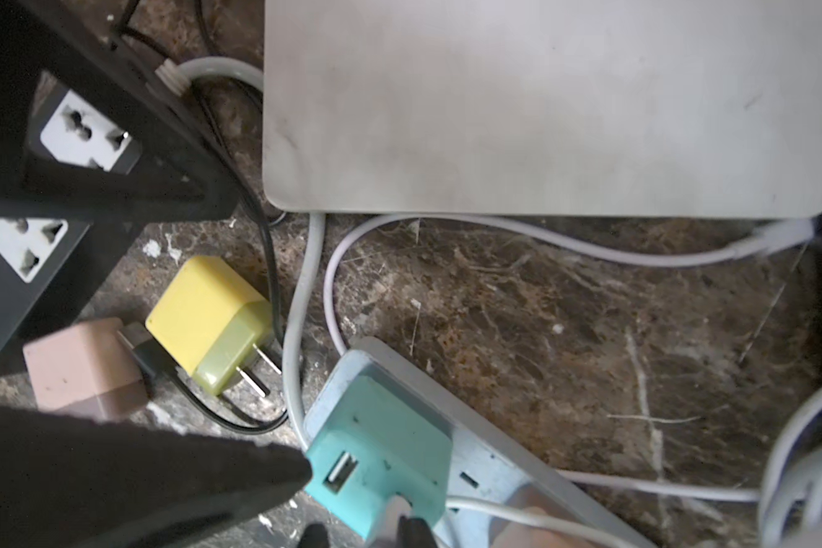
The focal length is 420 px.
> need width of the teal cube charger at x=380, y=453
3.9 cm
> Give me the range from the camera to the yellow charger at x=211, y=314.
17.6 cm
